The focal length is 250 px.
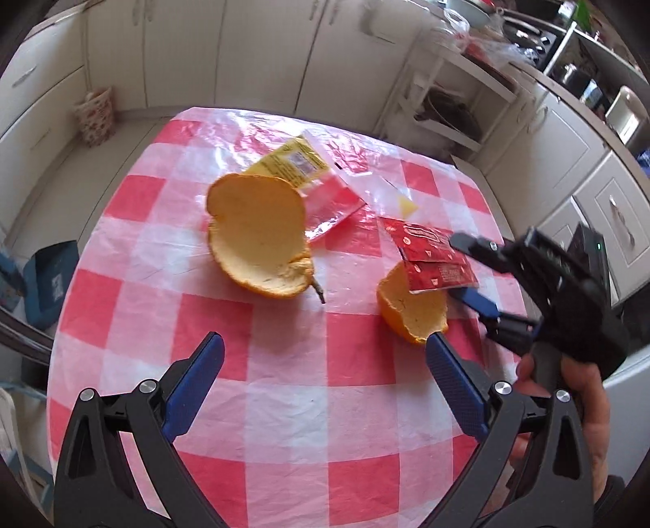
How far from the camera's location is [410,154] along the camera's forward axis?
1.157ft

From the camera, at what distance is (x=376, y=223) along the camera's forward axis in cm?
25.4

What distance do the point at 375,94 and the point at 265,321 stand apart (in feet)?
3.531

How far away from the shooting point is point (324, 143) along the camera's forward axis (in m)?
0.300

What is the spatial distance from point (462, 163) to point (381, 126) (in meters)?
0.404

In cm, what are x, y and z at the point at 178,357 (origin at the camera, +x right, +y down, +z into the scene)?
(-9.9, 6.4, 14.1)

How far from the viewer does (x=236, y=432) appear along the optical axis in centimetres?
12.8

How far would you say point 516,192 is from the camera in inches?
26.66

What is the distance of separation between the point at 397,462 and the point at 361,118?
117.9 centimetres

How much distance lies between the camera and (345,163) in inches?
11.40

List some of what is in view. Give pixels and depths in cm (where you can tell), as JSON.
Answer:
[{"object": "cluttered counter", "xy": [569, 69]}, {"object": "red-and-white checked tablecloth", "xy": [284, 366], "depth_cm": 16.1}, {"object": "red wrapper", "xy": [435, 256], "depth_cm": 20.0}, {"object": "floral bag", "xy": [96, 116]}, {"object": "large orange peel", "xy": [256, 236], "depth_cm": 18.1}, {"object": "smaller orange peel", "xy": [410, 313], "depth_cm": 17.3}]

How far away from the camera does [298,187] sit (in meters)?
0.224

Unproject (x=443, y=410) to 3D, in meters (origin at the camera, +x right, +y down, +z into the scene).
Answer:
(0.102, 0.125, 0.169)

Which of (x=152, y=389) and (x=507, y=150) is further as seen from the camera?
(x=507, y=150)

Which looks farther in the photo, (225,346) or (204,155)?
(204,155)

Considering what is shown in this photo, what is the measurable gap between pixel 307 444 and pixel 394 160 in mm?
347

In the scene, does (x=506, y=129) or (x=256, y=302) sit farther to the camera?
(x=506, y=129)

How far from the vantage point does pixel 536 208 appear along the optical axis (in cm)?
58.7
